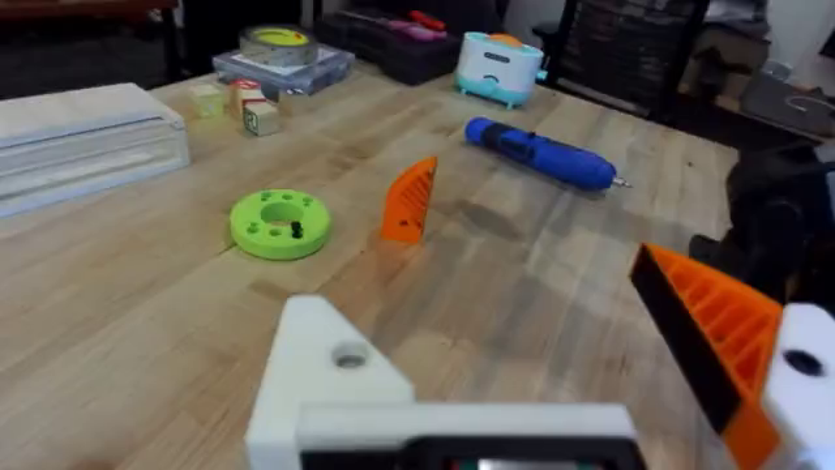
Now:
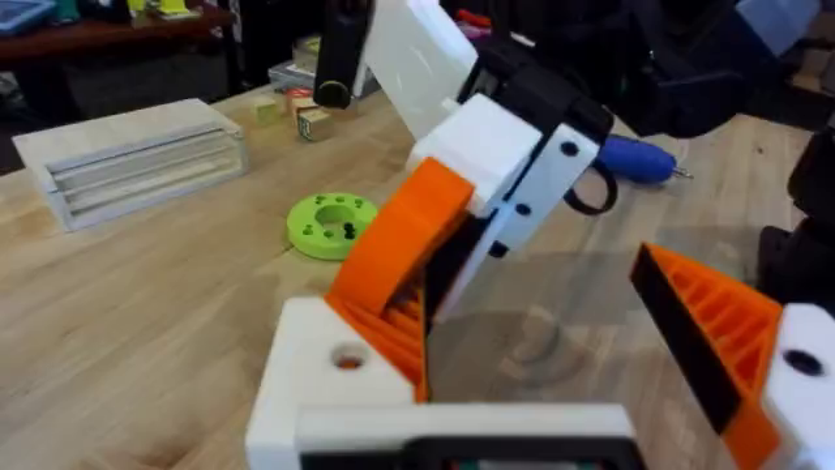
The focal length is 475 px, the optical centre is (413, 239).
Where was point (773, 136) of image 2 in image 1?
[701, 151]
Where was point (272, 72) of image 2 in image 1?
[216, 61]
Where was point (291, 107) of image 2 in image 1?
[237, 99]
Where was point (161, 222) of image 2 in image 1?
[88, 215]
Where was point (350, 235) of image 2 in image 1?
[297, 234]
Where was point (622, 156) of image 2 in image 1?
[568, 163]
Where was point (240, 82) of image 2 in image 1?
[180, 70]
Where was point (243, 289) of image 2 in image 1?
[180, 289]
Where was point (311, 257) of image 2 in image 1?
[255, 257]
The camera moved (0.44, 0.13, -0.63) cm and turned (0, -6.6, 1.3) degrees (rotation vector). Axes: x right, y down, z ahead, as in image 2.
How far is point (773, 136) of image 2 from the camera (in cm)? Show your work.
In image 1: (701, 151)
Lens distortion: small
With the camera's turn undone = (701, 151) rotated by (0, 6.6, -1.3) degrees = (779, 136)
Disparity in x = 779 − 773 = 6 px, too small to triangulate
Estimated depth ≈ 74.2 cm
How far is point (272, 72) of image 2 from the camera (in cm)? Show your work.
In image 1: (216, 61)
Lens distortion: small
With the camera's turn undone = (216, 61) rotated by (0, 6.6, -1.3) degrees = (274, 72)
Disparity in x = 274 − 272 = 2 px, too small to triangulate
Estimated depth ≈ 71.3 cm
